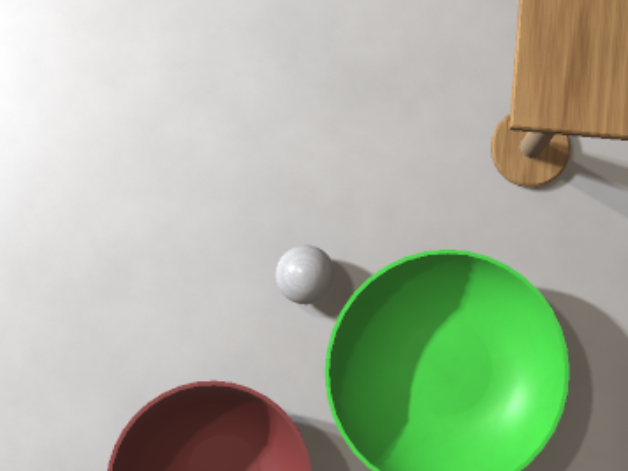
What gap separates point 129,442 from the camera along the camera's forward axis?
0.707 metres

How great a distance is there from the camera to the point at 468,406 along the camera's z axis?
0.728 meters

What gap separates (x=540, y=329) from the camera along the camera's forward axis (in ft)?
2.318

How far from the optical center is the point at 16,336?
766 millimetres

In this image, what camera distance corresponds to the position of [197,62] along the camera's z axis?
774 millimetres

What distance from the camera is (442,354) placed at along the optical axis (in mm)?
734

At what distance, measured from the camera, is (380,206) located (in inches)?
29.61

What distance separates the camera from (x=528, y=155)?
2.399 feet
